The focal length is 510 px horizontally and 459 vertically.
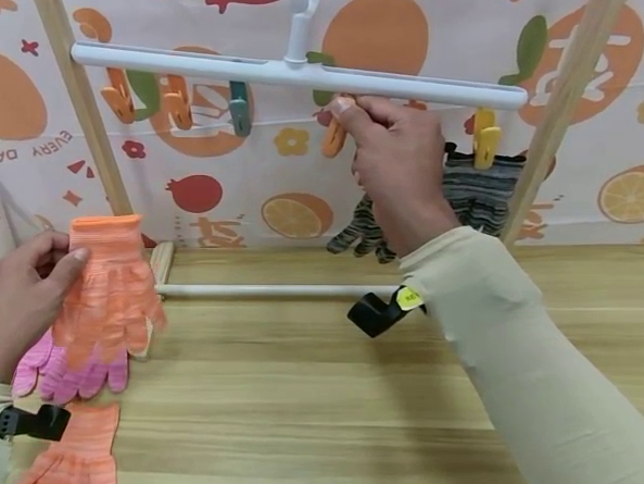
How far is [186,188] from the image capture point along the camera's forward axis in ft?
2.16

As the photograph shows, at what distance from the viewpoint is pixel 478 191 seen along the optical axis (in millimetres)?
514

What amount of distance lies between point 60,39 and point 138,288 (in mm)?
266

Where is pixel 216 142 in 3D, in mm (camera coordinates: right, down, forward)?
(-128, -134, 605)

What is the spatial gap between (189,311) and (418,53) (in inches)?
17.14

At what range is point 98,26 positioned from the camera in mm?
478

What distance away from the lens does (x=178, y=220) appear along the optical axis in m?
0.71

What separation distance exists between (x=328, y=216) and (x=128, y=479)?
1.430ft

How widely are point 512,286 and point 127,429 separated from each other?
16.01 inches

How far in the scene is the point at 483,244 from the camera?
36.3 centimetres

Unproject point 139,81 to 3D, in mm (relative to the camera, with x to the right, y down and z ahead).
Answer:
(-202, -198, 535)

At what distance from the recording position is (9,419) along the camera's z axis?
0.35m

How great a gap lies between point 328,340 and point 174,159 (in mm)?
311

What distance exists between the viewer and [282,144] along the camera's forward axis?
0.62m

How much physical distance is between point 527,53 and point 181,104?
0.38m

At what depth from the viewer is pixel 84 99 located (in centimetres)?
42.1

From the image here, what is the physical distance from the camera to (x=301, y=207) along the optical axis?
715 mm

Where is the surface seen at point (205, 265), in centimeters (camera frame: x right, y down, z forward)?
(-17.1, 3.9, 74.2)
